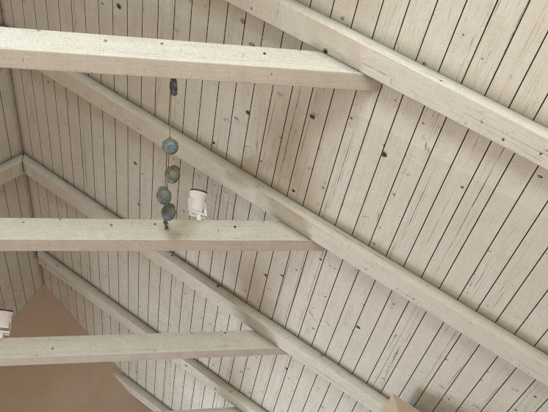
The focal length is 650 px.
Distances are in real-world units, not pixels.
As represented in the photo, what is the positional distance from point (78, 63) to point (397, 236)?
97cm

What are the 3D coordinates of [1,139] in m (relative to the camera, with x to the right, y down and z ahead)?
(-1.13, -0.27, 2.75)

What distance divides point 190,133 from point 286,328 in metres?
0.81

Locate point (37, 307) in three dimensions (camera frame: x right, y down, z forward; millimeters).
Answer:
(-1277, 550, 3472)

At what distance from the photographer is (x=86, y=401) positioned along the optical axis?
3.44 m

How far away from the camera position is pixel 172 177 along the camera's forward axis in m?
1.70

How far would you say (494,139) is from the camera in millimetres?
1506

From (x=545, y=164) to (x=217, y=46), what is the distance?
2.67ft

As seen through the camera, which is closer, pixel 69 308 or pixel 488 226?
pixel 488 226

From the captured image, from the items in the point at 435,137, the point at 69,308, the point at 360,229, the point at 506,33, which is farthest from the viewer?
the point at 69,308

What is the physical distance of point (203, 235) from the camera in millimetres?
1973

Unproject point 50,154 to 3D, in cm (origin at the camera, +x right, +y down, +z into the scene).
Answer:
(-94, -21, 277)

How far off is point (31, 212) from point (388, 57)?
2154 mm

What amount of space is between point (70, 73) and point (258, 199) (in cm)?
83

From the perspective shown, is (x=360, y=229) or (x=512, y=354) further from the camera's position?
(x=360, y=229)

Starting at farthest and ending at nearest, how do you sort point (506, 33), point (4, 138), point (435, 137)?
point (4, 138)
point (435, 137)
point (506, 33)

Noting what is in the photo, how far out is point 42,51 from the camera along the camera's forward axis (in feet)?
4.81

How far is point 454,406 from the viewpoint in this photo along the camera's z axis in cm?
209

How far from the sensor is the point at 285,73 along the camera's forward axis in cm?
160

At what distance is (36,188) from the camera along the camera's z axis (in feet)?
9.81

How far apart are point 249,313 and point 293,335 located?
19 cm

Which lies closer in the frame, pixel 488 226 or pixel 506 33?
pixel 506 33

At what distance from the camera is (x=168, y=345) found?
7.76ft
